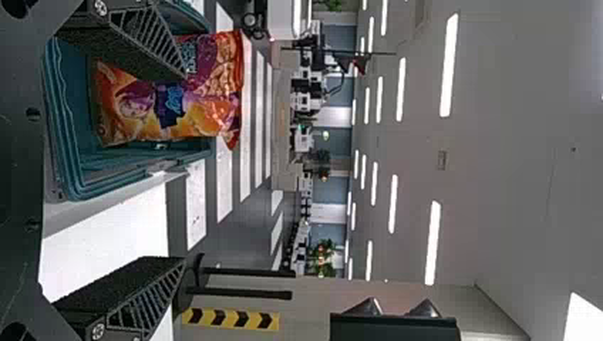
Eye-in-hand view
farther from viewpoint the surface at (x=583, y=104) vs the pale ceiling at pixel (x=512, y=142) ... The pale ceiling at pixel (x=512, y=142)
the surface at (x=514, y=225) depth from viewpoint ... 2.57 meters
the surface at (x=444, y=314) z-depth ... 2.58 meters
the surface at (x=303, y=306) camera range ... 2.68 meters
